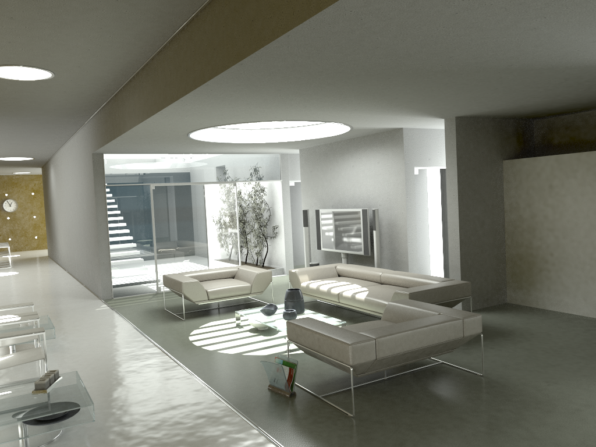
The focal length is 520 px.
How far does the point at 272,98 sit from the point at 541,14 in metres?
2.68

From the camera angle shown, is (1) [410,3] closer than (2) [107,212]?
Yes

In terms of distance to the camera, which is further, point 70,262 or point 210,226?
point 70,262

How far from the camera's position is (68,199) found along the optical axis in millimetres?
12770

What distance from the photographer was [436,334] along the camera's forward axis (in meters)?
4.37

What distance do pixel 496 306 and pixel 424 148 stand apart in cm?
263

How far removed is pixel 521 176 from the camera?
7.30 metres

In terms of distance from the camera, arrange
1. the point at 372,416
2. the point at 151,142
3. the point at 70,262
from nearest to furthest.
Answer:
the point at 372,416
the point at 151,142
the point at 70,262

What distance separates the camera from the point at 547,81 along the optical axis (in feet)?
16.2

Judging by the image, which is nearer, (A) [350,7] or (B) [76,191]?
(A) [350,7]

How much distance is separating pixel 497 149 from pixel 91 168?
7023 mm

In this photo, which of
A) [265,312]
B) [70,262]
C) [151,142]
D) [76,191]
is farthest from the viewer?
[70,262]

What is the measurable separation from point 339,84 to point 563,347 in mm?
3595

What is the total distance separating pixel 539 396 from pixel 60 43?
5327 mm

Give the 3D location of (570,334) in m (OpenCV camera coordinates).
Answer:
(3.10, 1.26, 5.87)

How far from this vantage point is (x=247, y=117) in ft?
20.5

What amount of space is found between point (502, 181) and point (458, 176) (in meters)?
0.89

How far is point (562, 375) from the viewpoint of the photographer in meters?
4.62

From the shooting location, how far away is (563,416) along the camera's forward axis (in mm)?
3804

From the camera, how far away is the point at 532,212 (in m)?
7.18

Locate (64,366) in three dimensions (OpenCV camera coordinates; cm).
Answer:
(-254, 156, 562)

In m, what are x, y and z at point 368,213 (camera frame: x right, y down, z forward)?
(1.15, -0.16, 8.48)

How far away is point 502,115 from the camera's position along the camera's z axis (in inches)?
281
